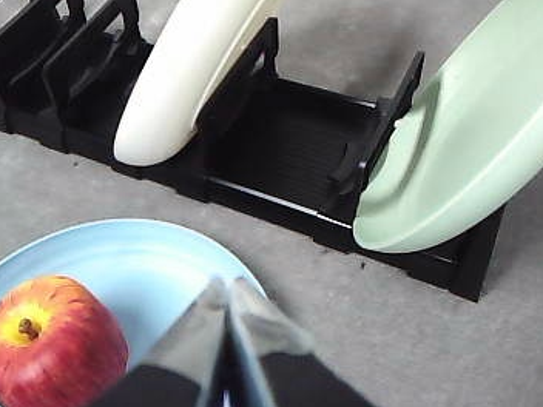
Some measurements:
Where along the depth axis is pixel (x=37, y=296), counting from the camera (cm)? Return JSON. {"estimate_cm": 34.5}
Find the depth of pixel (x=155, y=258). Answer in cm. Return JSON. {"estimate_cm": 42.2}
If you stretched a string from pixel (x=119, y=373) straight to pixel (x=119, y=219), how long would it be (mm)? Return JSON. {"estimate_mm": 131}
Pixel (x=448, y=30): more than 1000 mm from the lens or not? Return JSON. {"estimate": false}
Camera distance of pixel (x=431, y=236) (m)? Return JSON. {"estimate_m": 0.318}
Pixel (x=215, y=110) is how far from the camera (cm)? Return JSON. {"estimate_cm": 41.5}
